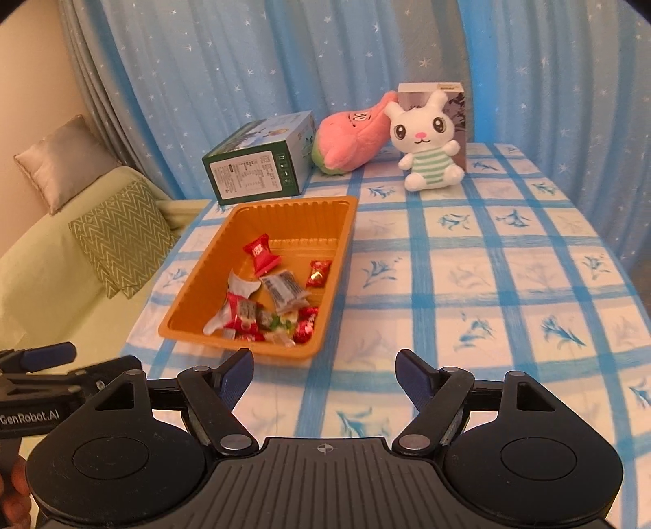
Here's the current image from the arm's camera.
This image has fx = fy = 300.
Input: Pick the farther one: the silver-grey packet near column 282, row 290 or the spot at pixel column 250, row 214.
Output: My answer is the spot at pixel column 250, row 214.
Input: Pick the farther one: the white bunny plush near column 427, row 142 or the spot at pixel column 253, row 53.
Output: My answer is the spot at pixel column 253, row 53.
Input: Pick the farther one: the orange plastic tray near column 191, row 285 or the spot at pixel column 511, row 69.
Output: My answer is the spot at pixel column 511, row 69.
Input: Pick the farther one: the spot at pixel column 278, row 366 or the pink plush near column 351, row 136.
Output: My answer is the pink plush near column 351, row 136.
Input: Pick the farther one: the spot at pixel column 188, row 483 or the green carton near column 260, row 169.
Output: My answer is the green carton near column 260, row 169.
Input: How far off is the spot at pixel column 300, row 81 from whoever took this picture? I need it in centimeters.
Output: Roughly 79.2 cm from the viewpoint.
